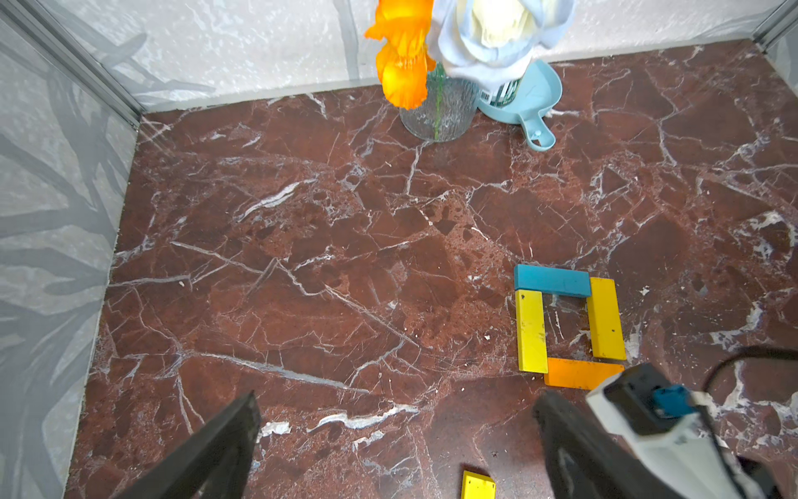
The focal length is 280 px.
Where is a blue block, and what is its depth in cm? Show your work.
Pixel: (555, 281)
Edge pixels: (514, 276), (590, 285)
Apparent span = sqrt((590 - 514)^2 + (285 - 276)^2) = 77 px
Physical span ≈ 9.5 cm
Depth = focal length * physical span / apparent span = 280 * 9.5 / 77 = 34.5 cm
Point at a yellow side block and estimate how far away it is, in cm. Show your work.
Pixel: (478, 484)
Edge pixels: (462, 485), (495, 485)
Apparent span = 495 - 462 = 33 px
Physical span ≈ 3.4 cm
Depth = focal length * physical span / apparent span = 280 * 3.4 / 33 = 28.8 cm
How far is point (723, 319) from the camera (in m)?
0.353
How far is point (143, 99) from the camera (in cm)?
48.1
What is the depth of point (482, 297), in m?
0.363
